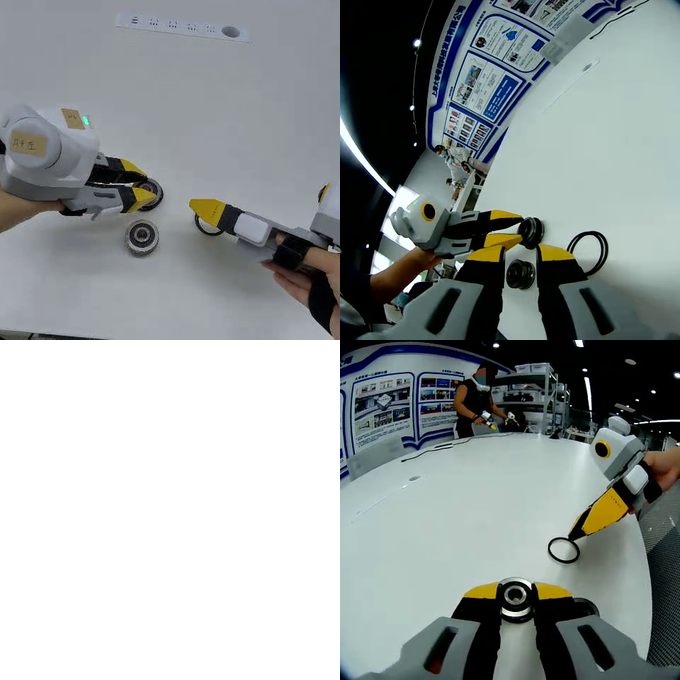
Question: camera to the surface at x=483, y=126 distance pls
Measure in m. Reply in plain English.
Answer: The depth is 3.054 meters.

Question: Which one is farther, camera-wise: the surface at x=571, y=185 or the surface at x=604, y=217? Reply in plain English.
Answer: Farther: the surface at x=571, y=185

Question: Is the surface at x=499, y=169 or is the surface at x=481, y=127 the farther one from the camera? Reply in plain English.
Answer: It's the surface at x=481, y=127.

